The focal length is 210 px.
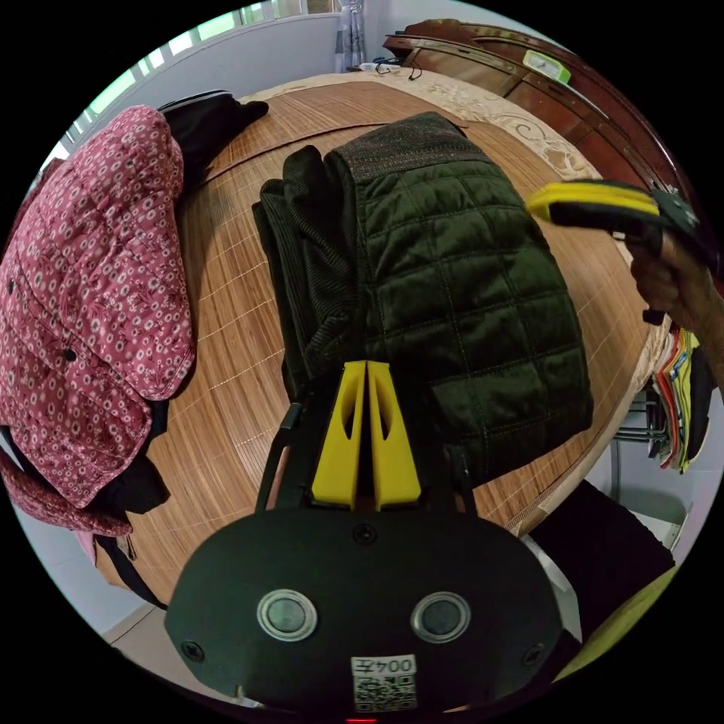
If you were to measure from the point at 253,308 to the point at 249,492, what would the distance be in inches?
8.83

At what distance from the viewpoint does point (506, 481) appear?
0.686ft

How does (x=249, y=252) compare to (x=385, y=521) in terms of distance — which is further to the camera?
(x=249, y=252)

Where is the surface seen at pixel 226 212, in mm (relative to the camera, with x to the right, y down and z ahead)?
(-238, -270, 257)

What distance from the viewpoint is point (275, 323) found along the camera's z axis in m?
0.234

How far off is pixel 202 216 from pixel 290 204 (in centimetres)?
26.8

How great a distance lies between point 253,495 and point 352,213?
334 mm

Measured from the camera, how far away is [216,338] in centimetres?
23.1

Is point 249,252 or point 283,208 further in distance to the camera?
point 249,252

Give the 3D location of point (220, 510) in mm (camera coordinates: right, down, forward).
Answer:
(-189, 185, 202)

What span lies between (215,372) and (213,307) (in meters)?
0.090

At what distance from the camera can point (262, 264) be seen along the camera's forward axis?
0.803ft

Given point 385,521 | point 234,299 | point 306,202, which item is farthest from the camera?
point 234,299

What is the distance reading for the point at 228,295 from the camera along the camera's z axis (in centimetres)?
23.9

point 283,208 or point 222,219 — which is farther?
point 222,219

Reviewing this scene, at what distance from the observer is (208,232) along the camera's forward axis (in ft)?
0.828

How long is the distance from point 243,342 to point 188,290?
0.470 feet

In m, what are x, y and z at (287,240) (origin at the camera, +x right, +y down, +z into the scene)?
(-0.074, -0.124, 0.174)

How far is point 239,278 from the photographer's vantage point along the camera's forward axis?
242mm

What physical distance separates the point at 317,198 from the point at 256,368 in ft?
0.654

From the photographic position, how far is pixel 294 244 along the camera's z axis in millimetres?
175

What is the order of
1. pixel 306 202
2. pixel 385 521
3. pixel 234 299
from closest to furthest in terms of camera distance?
pixel 385 521
pixel 306 202
pixel 234 299

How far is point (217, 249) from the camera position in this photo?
248 millimetres
